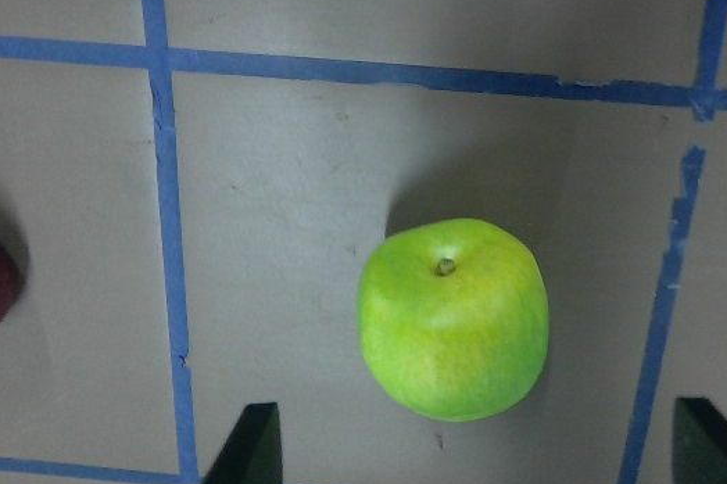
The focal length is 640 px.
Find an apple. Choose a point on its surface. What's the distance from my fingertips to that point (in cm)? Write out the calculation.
Where the fingertips would meet: at (472, 412), depth ≈ 16.0 cm
Apple: at (451, 290), depth ≈ 24.1 cm
Forward = object depth - fingertip depth = 24.1 - 16.0 = 8.1 cm
Right of the fingertips ≈ -0.2 cm
Down from the fingertips ≈ -1.7 cm
Straight-line distance = sqrt(forward^2 + right^2 + down^2) = sqrt(8.1^2 + (-0.2)^2 + (-1.7)^2) = 8.3 cm
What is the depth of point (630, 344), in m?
0.318
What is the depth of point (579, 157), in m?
0.287
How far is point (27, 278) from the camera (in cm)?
32.2
